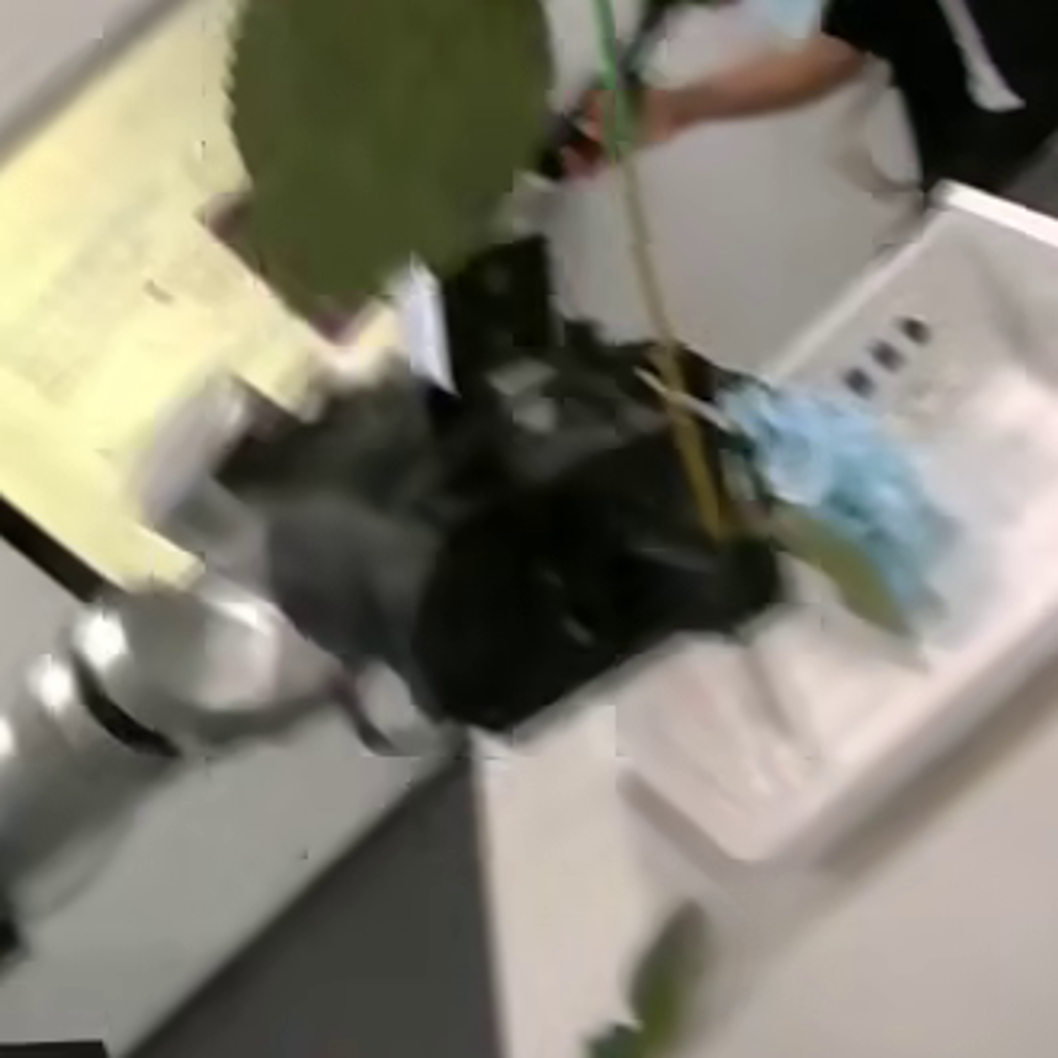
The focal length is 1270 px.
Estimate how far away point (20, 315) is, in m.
1.72
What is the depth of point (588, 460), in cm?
33.4
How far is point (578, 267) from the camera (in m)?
2.30
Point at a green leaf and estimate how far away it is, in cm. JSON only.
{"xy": [668, 979], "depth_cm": 66.3}
